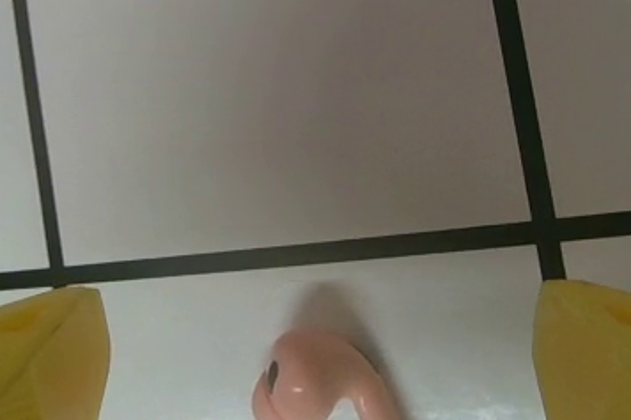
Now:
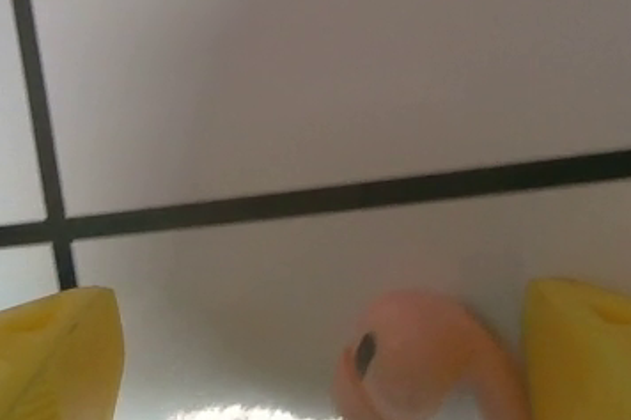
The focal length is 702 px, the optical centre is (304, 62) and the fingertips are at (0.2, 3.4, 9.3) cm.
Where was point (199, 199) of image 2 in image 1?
[165, 254]
